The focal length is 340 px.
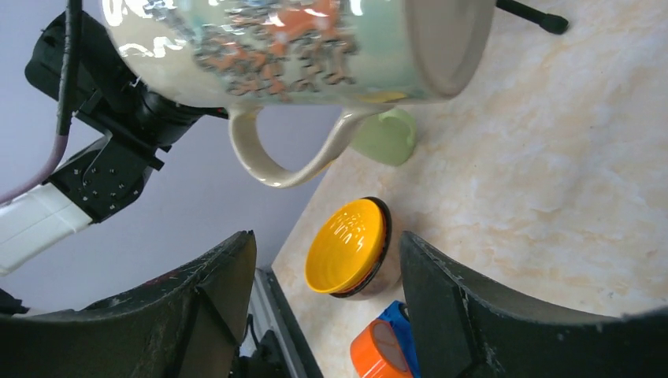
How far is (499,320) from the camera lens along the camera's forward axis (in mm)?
61

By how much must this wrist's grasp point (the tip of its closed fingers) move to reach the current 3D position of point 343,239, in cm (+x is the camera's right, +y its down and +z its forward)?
(1.5, 4.1, 29.2)

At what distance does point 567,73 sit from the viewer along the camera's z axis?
1.185ft

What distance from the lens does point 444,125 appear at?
0.486m

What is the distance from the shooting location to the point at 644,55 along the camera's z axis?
30.5cm

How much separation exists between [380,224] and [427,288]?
27.0cm

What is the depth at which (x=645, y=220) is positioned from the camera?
9.85 inches

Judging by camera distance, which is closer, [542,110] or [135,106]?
[135,106]

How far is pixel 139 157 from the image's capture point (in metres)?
0.295

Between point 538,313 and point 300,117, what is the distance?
2.298 ft

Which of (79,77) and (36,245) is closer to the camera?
(79,77)

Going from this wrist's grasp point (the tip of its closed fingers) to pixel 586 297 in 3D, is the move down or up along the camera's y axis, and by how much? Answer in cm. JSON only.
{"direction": "down", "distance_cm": 6.1}

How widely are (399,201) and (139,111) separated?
1.110 feet

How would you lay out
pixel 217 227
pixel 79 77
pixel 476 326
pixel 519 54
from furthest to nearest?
pixel 217 227
pixel 519 54
pixel 79 77
pixel 476 326

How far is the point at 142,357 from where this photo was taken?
0.199 ft

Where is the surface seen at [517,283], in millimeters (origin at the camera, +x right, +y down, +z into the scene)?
(165, 83, 305)

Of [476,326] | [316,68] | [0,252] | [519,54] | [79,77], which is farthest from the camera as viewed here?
[519,54]

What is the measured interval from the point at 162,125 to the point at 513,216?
0.340 m

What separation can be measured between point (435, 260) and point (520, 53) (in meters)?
0.431

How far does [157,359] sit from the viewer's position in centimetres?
6.6

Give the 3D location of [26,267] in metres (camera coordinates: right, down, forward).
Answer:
(-0.563, 0.139, 0.616)

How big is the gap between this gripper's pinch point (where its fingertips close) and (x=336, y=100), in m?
0.062

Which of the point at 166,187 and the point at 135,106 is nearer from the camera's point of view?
the point at 135,106

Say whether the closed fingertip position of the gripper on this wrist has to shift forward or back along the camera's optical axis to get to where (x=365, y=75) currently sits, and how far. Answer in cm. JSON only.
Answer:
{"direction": "back", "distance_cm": 5.3}

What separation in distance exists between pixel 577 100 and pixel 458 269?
337mm

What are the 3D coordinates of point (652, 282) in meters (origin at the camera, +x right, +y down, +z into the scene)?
(0.219, 0.063, 0.232)

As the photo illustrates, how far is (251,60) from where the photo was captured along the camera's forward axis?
0.375 feet
